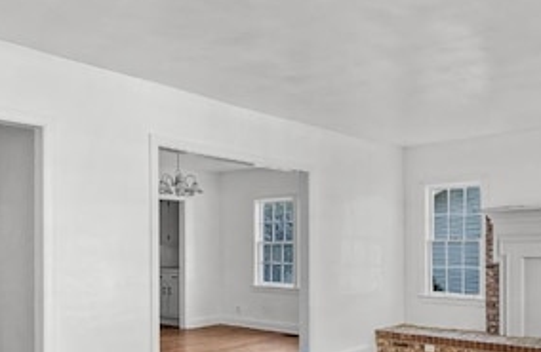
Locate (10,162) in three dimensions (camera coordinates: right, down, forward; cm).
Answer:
(-198, -7, 491)

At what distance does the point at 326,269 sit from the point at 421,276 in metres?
1.59

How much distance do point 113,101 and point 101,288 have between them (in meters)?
1.37

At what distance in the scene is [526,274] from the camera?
6340mm

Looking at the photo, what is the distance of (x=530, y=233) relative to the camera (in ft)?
20.7

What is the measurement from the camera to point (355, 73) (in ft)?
15.2

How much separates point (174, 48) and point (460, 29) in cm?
182

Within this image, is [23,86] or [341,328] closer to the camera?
[23,86]

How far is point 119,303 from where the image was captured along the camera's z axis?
4516mm

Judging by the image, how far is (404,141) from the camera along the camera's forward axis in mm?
7284

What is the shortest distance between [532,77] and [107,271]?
11.5 feet

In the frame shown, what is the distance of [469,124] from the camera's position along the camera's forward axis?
20.6ft

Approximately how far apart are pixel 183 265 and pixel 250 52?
247 inches

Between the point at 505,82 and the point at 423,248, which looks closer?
the point at 505,82

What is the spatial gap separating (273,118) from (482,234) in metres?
2.86

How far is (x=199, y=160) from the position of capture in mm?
9333

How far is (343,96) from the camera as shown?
17.2 ft

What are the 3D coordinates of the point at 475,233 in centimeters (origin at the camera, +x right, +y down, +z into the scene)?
(246, 68, 702)

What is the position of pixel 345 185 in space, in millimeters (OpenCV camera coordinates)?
(863, 124, 6840)

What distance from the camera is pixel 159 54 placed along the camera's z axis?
428 centimetres

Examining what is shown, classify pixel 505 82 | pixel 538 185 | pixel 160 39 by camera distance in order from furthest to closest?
pixel 538 185, pixel 505 82, pixel 160 39

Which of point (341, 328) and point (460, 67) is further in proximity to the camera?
point (341, 328)

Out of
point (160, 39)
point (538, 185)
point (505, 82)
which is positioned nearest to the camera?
point (160, 39)
